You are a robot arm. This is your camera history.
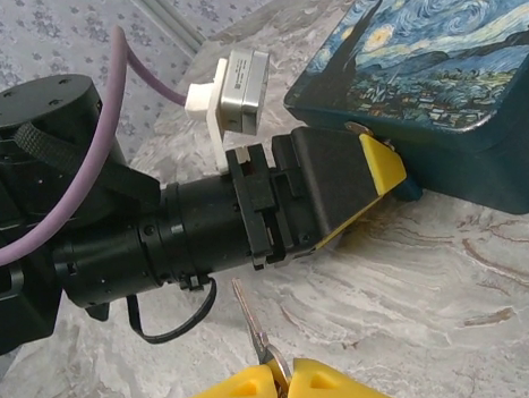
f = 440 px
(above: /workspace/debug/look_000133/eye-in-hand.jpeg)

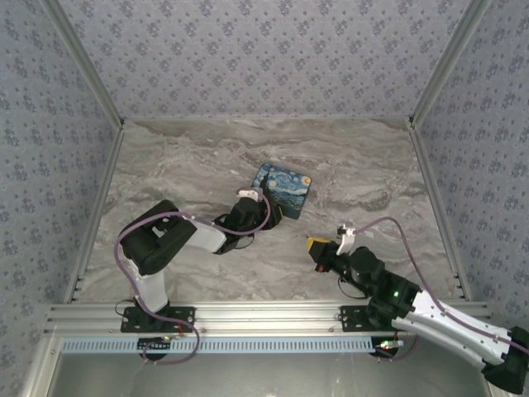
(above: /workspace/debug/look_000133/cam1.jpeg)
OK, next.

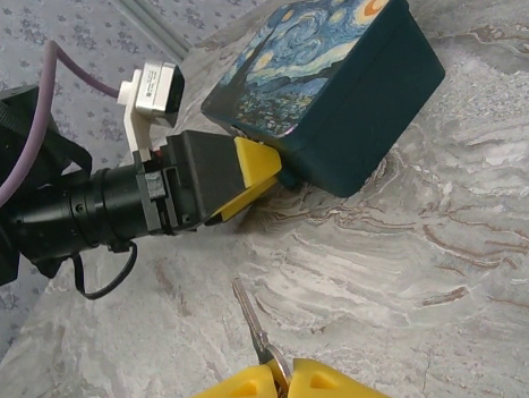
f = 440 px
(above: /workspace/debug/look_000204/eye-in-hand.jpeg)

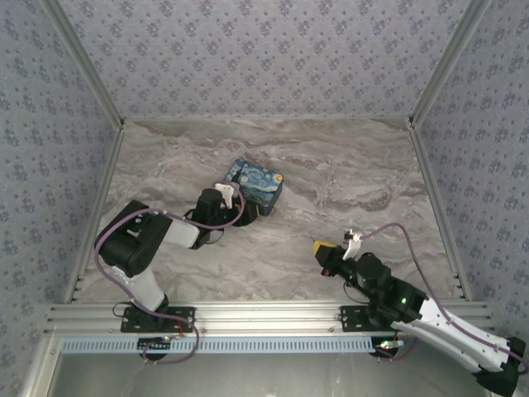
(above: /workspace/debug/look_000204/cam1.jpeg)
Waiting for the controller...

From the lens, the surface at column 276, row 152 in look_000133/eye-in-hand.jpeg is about 0.24 meters away.
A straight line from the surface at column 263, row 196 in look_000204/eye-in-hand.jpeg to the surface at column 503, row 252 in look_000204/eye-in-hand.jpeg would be 0.22 meters long.
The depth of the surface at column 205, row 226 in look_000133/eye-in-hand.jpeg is 0.24 meters.
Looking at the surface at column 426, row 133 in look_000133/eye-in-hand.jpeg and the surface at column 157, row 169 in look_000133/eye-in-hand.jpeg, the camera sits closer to the surface at column 426, row 133 in look_000133/eye-in-hand.jpeg.
